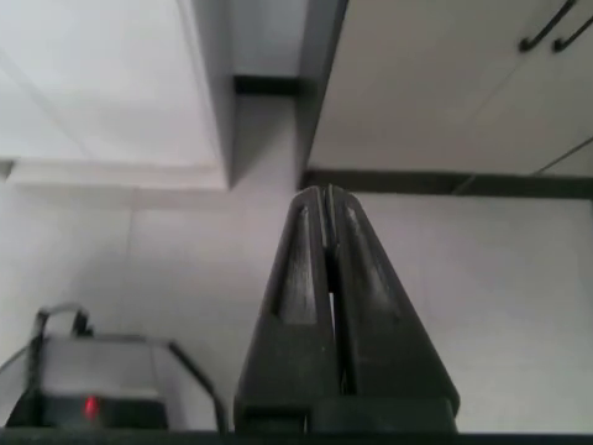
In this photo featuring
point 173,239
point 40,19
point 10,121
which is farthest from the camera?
point 173,239

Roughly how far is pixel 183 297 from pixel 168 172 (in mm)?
331

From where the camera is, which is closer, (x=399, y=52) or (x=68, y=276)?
(x=399, y=52)

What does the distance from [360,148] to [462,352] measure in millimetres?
628

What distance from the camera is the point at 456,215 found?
1175mm

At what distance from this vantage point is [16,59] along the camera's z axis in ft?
1.972

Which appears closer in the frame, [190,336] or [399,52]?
[399,52]

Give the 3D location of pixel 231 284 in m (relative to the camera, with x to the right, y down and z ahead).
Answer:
(-0.169, 0.163, 1.060)

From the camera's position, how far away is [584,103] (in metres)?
0.757

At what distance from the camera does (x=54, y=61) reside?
0.604 metres

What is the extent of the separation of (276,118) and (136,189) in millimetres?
438

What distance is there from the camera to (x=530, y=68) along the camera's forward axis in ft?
2.164

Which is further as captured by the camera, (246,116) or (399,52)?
(246,116)

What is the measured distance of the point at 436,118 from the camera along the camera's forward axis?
785 mm

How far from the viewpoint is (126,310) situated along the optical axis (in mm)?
1012

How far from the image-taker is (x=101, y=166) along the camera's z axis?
1.048 metres

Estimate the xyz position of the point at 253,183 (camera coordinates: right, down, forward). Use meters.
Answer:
(-0.118, -0.109, 1.124)

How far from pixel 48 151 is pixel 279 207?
1.846 feet

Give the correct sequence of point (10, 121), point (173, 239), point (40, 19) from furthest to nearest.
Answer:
1. point (173, 239)
2. point (10, 121)
3. point (40, 19)

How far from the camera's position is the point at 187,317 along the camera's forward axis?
40.42 inches

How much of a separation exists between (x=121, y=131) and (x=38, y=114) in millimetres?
144

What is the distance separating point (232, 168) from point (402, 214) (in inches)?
19.52

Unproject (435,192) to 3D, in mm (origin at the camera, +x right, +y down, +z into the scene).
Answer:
(401, -88, 1168)
